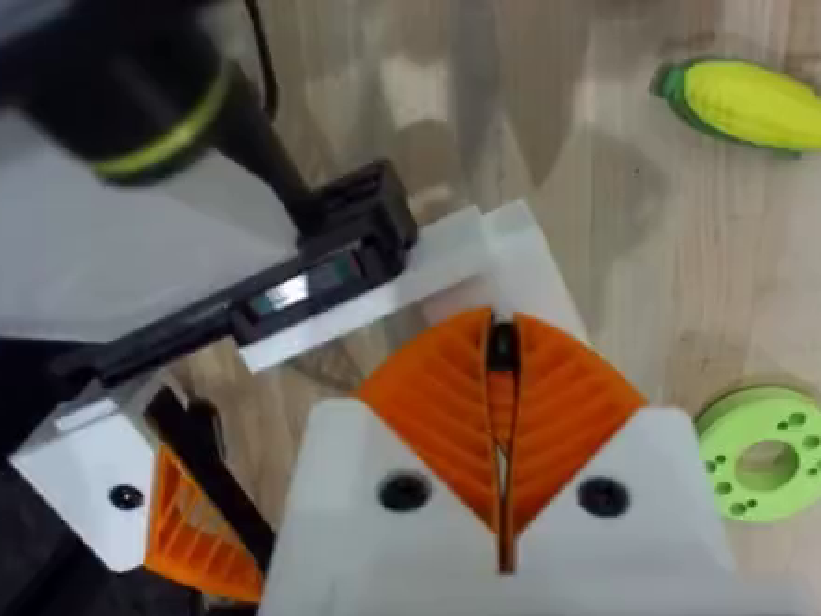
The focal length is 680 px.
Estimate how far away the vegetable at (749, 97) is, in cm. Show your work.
True size ≈ 3.5 cm
Endpoints: (737, 141), (759, 63)
Size in the image = √((759 − 737)² + (141 − 63)²) = 81 px
Depth = focal length × true size / size in the image = 680 × 3.5 / 81 = 29.4 cm
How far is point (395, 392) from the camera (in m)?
0.167
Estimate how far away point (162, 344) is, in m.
0.177
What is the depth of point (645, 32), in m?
0.326
